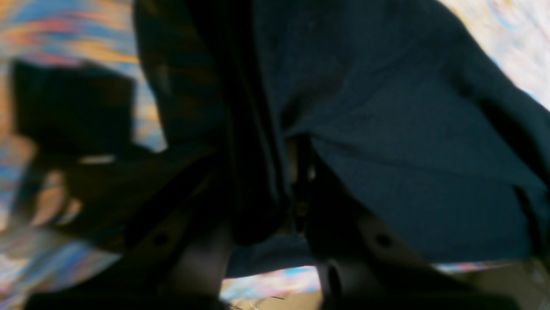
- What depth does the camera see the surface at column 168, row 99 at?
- 4.5 in
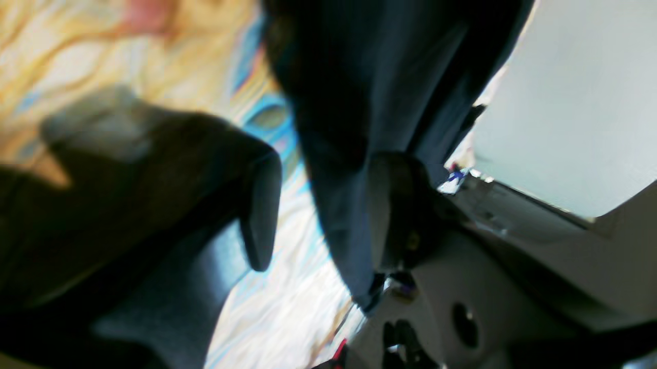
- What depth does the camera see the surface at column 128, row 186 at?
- 2.8 in
